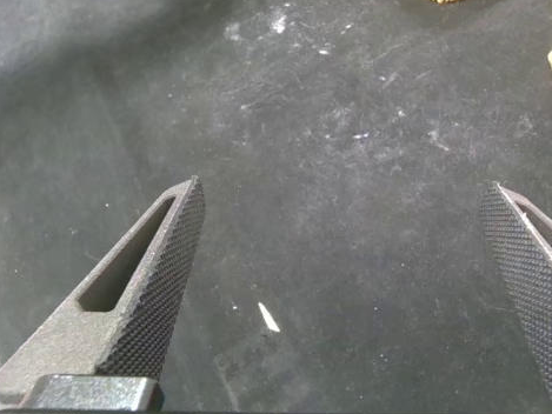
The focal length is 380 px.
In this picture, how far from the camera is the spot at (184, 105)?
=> 36.0 centimetres
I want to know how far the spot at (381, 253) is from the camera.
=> 24.4 centimetres
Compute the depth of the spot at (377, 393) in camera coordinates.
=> 20.8 centimetres
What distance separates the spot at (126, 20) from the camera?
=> 44.8 centimetres
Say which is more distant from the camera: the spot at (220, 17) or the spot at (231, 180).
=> the spot at (220, 17)
